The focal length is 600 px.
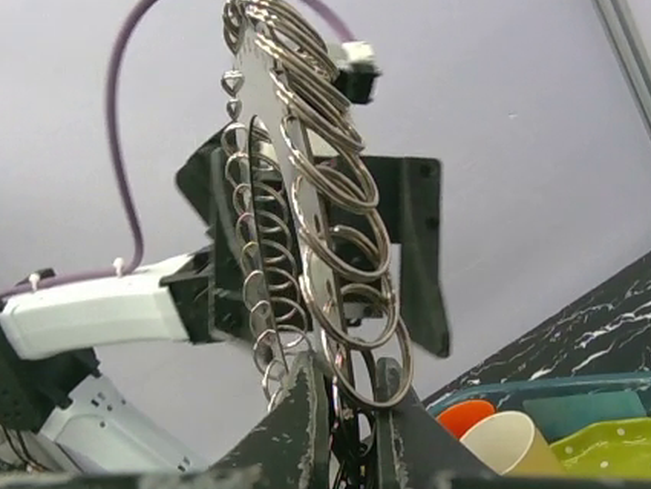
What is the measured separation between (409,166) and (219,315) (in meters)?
0.13

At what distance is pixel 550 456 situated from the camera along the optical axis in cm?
47.1

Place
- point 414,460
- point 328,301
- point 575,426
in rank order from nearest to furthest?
1. point 414,460
2. point 328,301
3. point 575,426

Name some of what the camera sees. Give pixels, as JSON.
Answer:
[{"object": "keyring", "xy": [302, 175]}]

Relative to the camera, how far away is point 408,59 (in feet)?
2.78

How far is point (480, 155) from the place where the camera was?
88.1 cm

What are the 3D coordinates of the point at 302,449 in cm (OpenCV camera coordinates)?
(-0.3, 3.0, 8.6)

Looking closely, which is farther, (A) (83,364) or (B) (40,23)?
(B) (40,23)

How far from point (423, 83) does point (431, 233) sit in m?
0.58

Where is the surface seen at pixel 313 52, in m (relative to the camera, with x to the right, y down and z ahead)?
(-0.003, -0.044, 0.141)

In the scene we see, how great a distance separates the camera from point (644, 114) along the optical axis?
0.89m

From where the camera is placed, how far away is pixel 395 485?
77mm

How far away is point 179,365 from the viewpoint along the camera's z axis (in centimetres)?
88.7

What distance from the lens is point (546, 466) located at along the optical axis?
463 millimetres

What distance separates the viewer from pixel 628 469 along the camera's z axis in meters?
0.50

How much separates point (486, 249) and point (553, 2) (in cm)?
36.2

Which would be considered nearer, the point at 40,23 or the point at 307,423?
the point at 307,423

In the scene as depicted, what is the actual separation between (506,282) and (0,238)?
28.64 inches
